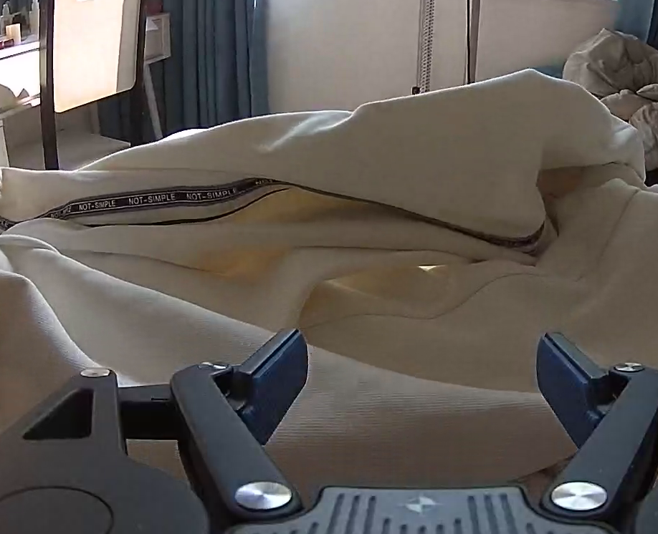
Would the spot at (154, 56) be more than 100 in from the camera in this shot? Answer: No.
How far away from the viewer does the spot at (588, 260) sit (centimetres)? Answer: Approximately 37.0 cm.
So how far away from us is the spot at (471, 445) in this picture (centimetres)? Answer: Approximately 22.9 cm.
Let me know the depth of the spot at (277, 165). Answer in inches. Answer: Approximately 13.6 in.
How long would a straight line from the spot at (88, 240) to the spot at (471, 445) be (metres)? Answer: Approximately 0.306 m.
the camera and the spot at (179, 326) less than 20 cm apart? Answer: No.
